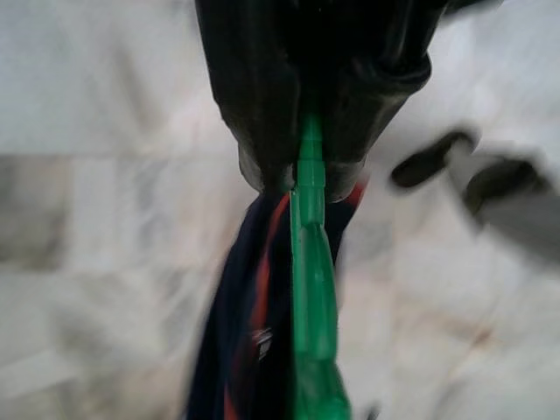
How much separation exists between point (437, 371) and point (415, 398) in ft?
0.34

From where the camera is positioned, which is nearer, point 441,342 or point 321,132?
point 321,132

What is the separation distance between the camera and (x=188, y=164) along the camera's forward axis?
765mm

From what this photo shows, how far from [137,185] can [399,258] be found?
62.6 cm

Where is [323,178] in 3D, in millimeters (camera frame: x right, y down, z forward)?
(9, -7, 71)

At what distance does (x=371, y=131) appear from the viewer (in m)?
0.07

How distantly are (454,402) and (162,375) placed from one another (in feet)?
2.63

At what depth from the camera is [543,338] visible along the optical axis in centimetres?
87.1

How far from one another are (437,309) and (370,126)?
900mm

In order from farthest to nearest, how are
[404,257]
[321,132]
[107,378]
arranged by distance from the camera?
1. [107,378]
2. [404,257]
3. [321,132]

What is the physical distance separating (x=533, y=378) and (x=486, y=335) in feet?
0.64

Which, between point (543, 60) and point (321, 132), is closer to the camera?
point (321, 132)

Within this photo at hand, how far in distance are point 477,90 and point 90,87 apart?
2.582ft

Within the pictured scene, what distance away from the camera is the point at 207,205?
2.599 ft

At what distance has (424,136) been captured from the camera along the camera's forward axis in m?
0.69

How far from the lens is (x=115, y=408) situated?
3.286ft

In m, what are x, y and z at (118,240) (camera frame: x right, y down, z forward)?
(-0.398, 0.061, 0.850)

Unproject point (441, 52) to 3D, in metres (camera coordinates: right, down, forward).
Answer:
(0.298, -0.302, 0.641)

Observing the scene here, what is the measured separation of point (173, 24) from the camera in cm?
68.3

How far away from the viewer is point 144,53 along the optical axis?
0.70m

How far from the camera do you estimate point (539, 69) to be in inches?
25.32

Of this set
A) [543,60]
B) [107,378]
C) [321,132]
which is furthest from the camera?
[107,378]
